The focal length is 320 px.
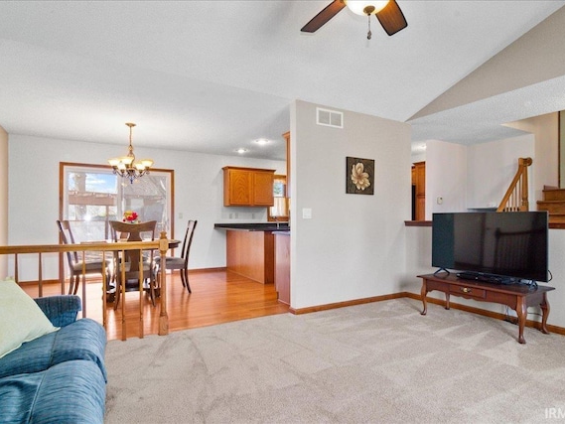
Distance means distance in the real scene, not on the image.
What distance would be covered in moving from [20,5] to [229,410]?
3.09m

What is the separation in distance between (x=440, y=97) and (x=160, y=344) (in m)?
4.20

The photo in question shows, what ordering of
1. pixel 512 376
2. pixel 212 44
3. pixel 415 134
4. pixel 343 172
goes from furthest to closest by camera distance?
pixel 415 134 > pixel 343 172 > pixel 212 44 > pixel 512 376

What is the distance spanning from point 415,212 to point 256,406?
21.4 ft

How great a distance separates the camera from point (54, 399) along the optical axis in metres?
1.19

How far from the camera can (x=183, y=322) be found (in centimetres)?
339

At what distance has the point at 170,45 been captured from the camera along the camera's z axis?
2796 millimetres

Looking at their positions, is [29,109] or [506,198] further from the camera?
[506,198]

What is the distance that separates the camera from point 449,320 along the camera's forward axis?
11.8 ft

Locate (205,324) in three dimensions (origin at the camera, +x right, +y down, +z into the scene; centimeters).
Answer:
(-81, 117, 333)

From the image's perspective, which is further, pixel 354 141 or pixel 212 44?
pixel 354 141

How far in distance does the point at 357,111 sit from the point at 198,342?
10.9 feet

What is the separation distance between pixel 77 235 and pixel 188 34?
14.6 feet

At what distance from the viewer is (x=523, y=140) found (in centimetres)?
522

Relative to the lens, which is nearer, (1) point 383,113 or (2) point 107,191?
(1) point 383,113

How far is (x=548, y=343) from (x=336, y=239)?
7.14ft

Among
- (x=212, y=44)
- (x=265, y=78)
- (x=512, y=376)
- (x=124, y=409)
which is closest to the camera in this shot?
(x=124, y=409)

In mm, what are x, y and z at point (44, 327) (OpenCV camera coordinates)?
(-1395, 674, 1827)

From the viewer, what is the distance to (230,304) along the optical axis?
411cm

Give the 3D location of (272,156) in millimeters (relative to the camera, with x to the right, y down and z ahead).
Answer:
(-227, -1224, 7103)

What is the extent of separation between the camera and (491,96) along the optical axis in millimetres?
3645

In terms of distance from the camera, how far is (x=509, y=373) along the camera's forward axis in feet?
7.77

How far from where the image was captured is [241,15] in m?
2.67
